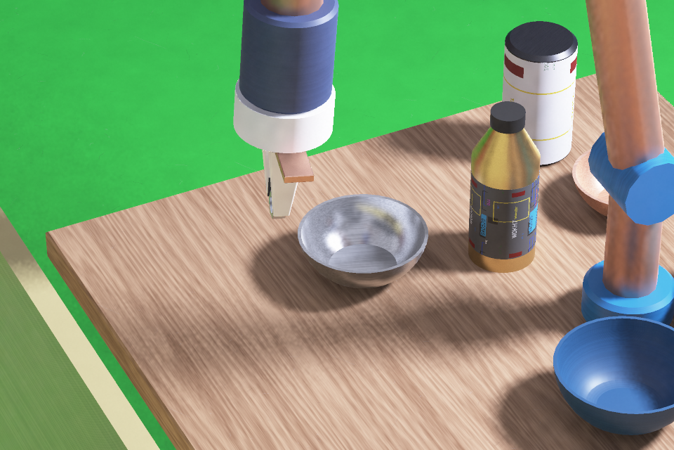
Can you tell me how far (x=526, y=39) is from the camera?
7.665ft

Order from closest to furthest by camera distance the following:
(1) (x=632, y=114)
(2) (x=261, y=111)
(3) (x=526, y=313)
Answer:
(2) (x=261, y=111) → (1) (x=632, y=114) → (3) (x=526, y=313)

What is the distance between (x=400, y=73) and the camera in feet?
13.475

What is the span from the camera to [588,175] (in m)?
2.348

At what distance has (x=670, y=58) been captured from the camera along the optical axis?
414.0 cm

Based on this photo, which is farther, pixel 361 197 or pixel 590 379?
pixel 361 197

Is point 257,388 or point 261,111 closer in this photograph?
point 261,111

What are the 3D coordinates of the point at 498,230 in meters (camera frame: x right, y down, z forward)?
(0.140, 0.005, 2.234)

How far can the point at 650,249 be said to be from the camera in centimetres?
215.0

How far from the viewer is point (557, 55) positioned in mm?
2317

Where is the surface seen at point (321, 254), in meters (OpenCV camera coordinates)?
(-0.013, 0.026, 2.267)

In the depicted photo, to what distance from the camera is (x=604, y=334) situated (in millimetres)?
2135

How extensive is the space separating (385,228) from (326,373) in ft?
0.615

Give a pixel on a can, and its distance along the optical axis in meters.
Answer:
[543,84], 2.328 meters

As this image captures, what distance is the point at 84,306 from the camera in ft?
7.409

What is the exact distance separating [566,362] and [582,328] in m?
0.031

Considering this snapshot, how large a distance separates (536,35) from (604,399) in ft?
1.268

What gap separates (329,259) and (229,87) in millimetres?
1830
